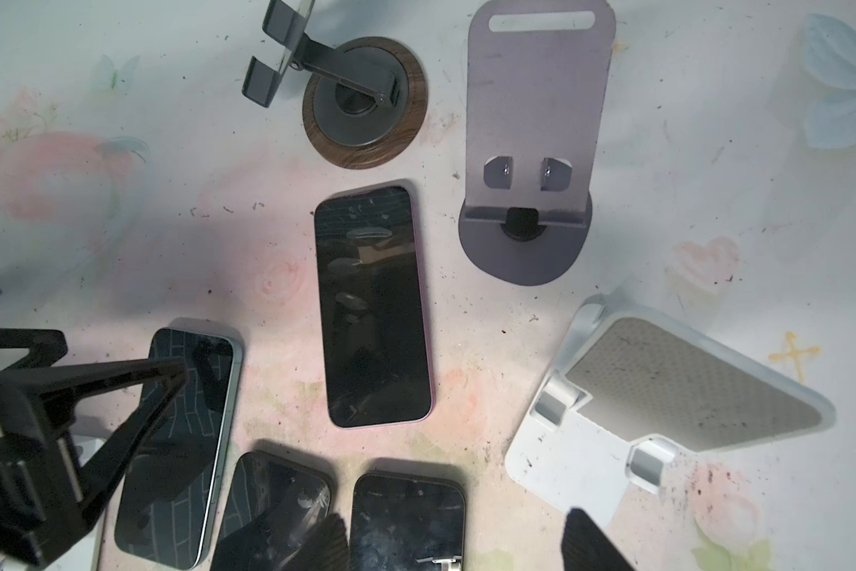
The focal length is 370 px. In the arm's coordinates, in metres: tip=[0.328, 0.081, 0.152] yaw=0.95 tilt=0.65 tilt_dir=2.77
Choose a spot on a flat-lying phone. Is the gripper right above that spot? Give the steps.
Flat-lying phone: pixel (409, 512)
Where the gripper would land: (487, 444)
Gap right in the picture ≈ -0.048 m
Gap up in the picture ≈ -0.037 m
Picture right, in the arm's axes = (cos(yaw), sin(yaw)) = (cos(0.95), sin(0.95)) = (0.582, 0.813)
Picture up, in the arm's axes = (-sin(yaw), cos(yaw)) = (-0.813, 0.582)
Move = gap right × picture right + gap up × picture up = -0.048 × (0.582, 0.813) + (-0.037) × (-0.813, 0.582) = (0.002, -0.061) m
New position = tip + move = (0.328, 0.081) + (0.002, -0.061) = (0.330, 0.020) m
Length of the move = √(0.002² + (-0.061)²) = 0.061 m
Lined up (within 0.02 m)? 0.061 ≥ 0.02, so no
